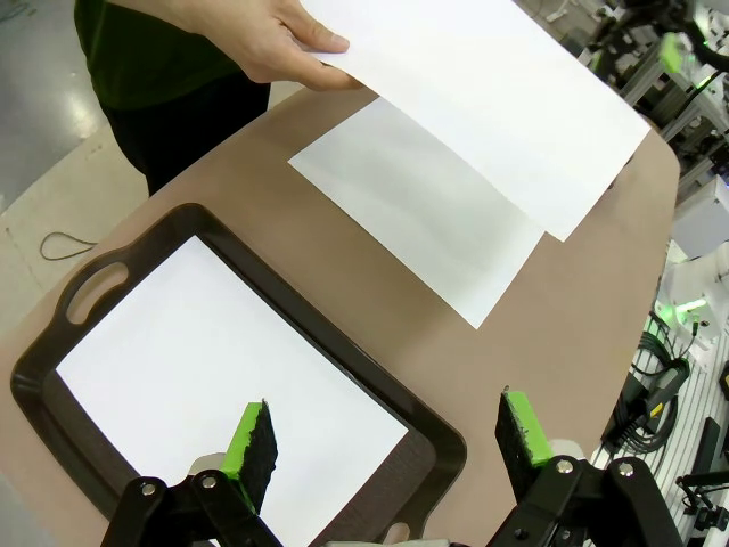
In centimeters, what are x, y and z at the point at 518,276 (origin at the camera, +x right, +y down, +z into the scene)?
(19.4, -0.3, 49.1)

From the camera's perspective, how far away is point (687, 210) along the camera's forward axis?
127.5cm

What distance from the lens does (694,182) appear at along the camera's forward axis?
5.345ft

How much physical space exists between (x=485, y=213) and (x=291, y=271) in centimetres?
26.1

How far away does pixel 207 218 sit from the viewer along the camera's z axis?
40.2 centimetres

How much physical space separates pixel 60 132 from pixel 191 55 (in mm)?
1485

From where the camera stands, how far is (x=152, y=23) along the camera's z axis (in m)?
0.378

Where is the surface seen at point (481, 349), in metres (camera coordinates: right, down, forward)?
(0.131, 0.078, 0.444)

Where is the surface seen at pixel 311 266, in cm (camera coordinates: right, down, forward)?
(-5.5, -1.4, 43.5)

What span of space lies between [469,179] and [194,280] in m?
0.367

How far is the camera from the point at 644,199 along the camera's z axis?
0.624 m

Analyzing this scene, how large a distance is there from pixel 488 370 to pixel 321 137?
0.346 m

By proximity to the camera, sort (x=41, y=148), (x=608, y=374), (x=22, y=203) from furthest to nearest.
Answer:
(x=41, y=148) → (x=22, y=203) → (x=608, y=374)

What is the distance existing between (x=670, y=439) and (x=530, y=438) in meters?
0.818

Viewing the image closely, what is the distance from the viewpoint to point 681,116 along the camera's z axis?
1511mm

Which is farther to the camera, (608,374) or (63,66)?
(63,66)

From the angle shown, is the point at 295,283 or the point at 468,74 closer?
the point at 468,74

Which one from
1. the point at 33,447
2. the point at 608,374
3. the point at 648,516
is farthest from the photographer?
the point at 608,374

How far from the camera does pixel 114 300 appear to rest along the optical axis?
1.206 ft

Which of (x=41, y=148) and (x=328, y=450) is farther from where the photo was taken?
(x=41, y=148)

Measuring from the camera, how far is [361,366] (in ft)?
1.281

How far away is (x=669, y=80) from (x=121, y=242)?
2615 millimetres

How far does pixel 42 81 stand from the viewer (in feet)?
4.775
